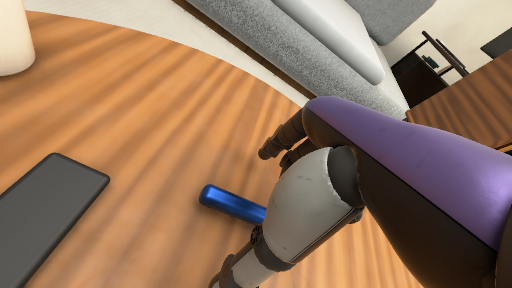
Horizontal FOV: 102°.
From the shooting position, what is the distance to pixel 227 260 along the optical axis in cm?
19.8

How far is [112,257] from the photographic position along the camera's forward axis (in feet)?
0.697

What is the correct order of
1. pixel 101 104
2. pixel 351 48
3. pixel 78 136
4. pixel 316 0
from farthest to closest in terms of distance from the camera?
1. pixel 316 0
2. pixel 351 48
3. pixel 101 104
4. pixel 78 136

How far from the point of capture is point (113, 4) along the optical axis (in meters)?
1.008

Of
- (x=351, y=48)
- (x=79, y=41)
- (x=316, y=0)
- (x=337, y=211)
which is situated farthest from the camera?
(x=316, y=0)

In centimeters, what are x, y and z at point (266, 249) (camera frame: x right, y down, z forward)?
(0.8, 7.6, 15.0)

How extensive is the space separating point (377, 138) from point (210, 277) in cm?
24.6

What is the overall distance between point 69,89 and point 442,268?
1.280ft

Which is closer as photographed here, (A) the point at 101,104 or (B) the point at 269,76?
(A) the point at 101,104

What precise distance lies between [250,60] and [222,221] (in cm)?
131.6

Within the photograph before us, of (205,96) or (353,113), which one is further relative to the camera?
(205,96)

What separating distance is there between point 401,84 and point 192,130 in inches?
115.52

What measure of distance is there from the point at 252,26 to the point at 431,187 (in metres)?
1.388

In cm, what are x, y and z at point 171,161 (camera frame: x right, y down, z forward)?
(-12.1, 2.5, 29.8)

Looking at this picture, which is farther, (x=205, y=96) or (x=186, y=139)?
(x=205, y=96)

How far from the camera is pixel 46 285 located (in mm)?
181

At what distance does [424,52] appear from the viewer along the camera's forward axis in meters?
2.759

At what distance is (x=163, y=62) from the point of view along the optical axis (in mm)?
389

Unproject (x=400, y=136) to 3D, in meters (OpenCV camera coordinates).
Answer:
(0.070, -0.004, 0.100)

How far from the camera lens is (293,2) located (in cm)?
118.7

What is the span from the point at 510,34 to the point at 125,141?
2957 millimetres

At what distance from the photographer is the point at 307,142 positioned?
0.826 feet

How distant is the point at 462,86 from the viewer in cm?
96.0
